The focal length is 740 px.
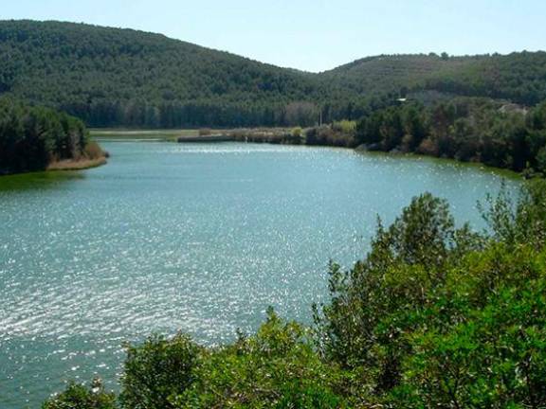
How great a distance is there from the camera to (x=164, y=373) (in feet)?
58.5

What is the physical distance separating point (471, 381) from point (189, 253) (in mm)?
40915

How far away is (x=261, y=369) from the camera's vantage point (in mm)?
12792

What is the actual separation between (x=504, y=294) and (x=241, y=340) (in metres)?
8.60

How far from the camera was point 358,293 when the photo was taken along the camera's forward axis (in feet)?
63.3

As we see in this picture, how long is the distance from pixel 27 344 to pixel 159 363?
1615 cm

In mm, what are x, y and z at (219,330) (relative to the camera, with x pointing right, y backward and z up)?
(-2435, -33718, -5764)

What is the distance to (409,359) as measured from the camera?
10827 millimetres

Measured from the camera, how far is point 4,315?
3550 cm

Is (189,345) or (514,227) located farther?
(514,227)

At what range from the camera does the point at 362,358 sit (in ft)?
54.3

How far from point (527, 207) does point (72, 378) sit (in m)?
19.1

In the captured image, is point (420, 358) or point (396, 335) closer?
point (420, 358)

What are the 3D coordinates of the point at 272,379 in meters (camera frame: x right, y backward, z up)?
(-0.01, -12.21, -2.89)

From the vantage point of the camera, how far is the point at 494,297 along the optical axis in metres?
12.2

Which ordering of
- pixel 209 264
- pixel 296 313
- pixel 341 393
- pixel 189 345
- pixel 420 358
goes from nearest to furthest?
pixel 420 358 → pixel 341 393 → pixel 189 345 → pixel 296 313 → pixel 209 264

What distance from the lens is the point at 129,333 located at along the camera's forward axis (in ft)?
109

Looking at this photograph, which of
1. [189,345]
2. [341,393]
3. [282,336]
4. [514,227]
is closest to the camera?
[341,393]

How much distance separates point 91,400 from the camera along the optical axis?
56.4ft

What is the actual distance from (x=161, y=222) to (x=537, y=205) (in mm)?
36583

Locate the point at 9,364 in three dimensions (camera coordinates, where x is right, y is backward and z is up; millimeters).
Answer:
(-10415, -29673, -6331)

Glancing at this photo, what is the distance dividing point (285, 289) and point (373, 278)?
70.1 ft

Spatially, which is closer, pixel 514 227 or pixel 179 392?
pixel 179 392
